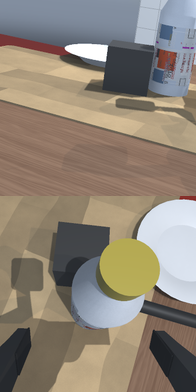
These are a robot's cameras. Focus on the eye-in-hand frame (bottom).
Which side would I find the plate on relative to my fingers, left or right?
right
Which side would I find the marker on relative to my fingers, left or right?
right
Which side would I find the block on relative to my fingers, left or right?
left
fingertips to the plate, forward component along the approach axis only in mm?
169
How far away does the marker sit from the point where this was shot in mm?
222
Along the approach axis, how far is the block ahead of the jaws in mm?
97
